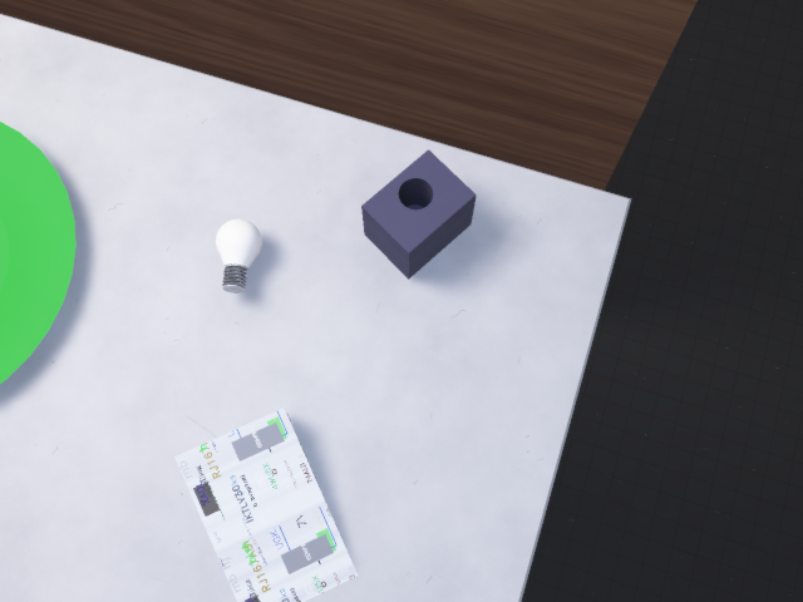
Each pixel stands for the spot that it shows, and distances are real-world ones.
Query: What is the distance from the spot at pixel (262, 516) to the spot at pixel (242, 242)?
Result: 0.192 m
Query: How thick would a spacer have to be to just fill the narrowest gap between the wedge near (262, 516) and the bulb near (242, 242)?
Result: 0.095 m
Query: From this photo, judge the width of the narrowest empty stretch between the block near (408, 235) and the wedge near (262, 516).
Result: 0.133 m
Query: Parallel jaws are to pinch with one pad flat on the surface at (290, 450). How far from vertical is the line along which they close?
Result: 14°
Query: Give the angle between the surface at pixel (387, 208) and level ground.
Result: 0°
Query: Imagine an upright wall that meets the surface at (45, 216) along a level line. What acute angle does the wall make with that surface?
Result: 78°
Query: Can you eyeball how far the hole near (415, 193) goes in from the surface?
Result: 0.046 m
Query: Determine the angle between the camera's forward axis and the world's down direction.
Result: 18°
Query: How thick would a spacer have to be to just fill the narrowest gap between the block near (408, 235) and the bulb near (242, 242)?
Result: 0.075 m
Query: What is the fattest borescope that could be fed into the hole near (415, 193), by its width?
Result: 0.024 m
